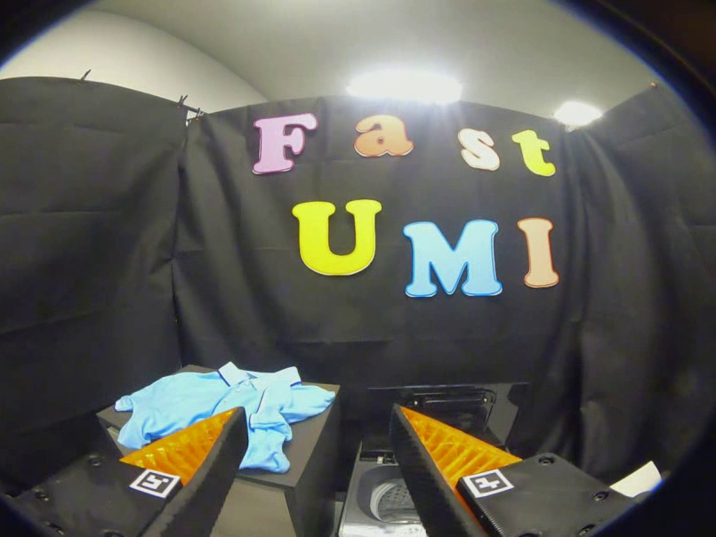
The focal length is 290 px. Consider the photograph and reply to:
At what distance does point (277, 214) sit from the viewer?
1.02 metres

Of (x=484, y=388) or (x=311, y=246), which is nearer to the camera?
(x=484, y=388)

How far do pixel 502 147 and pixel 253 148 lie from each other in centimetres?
106.4

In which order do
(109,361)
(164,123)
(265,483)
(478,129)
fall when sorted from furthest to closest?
(478,129)
(164,123)
(109,361)
(265,483)

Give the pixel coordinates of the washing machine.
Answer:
[385,516]

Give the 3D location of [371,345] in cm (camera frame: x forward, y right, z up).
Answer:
(102.3, 5.3, -32.3)

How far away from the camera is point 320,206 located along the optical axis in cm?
104.2

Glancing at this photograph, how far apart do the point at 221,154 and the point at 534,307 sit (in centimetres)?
142.3

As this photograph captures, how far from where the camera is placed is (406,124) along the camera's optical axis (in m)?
1.06

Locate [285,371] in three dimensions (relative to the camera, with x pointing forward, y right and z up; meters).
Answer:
(0.515, -0.139, -0.230)

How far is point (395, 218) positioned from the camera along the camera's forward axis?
3.428ft

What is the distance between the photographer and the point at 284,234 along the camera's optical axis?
1026 mm

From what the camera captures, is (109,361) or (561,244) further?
(561,244)

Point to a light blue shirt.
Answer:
(228, 400)

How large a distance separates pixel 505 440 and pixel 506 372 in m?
0.54

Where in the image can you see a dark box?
[283,508]

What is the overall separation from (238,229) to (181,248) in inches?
9.49

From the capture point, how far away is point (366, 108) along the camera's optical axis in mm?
1054

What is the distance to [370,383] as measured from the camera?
101.2 cm

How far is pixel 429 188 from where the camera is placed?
3.413 ft
